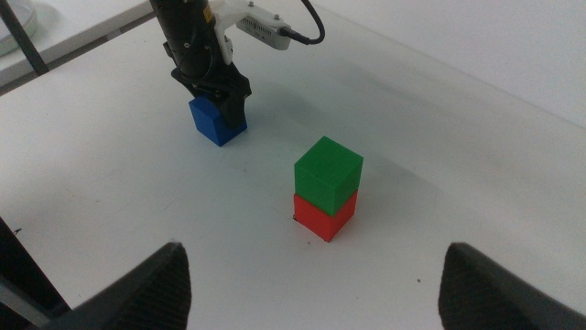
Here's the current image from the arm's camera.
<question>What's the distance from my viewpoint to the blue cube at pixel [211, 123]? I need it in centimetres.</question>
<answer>The camera depth at the blue cube at pixel [211, 123] is 52.9 cm.</answer>
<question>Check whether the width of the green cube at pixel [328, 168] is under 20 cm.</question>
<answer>yes</answer>
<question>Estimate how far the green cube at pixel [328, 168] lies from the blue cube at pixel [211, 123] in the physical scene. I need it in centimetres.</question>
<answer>The distance from the blue cube at pixel [211, 123] to the green cube at pixel [328, 168] is 19.8 cm.</answer>
